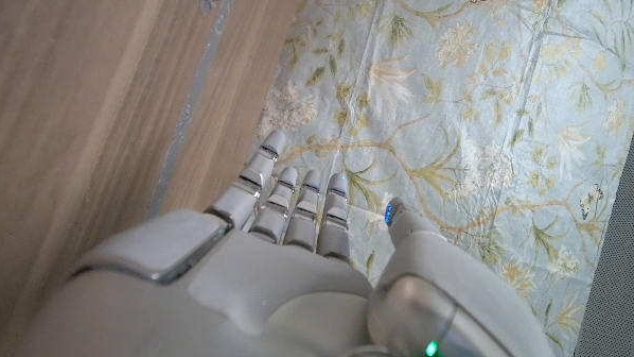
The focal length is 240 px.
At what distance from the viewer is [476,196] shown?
1.619 ft

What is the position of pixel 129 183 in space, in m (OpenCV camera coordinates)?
(-0.141, 0.004, 0.177)

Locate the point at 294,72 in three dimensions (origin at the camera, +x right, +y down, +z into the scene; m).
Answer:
(-0.048, -0.202, 0.502)

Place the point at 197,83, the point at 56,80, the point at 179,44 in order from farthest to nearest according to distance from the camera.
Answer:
1. the point at 197,83
2. the point at 179,44
3. the point at 56,80

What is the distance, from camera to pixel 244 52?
322mm

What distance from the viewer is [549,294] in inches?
20.79

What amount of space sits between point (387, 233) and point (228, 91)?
0.38 metres

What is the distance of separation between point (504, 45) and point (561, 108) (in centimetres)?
18.5

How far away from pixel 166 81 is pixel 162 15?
0.04 m

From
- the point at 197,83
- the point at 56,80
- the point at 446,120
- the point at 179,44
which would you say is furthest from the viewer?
the point at 446,120

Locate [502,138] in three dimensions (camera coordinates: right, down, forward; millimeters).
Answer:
(384, -75, 494)

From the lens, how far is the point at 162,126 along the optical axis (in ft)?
0.65

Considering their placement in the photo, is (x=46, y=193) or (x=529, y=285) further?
(x=529, y=285)

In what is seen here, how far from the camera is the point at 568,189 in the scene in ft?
1.75

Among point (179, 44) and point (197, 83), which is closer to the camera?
point (179, 44)

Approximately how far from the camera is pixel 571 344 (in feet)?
1.79

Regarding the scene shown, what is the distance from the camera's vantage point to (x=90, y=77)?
0.13m

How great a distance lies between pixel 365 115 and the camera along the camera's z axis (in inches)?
19.20

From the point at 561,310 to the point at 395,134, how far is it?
552 mm

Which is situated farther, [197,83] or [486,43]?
[486,43]

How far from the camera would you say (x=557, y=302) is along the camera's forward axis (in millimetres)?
534

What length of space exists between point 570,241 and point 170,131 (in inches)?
31.78

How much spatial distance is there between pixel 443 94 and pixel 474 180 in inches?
6.93
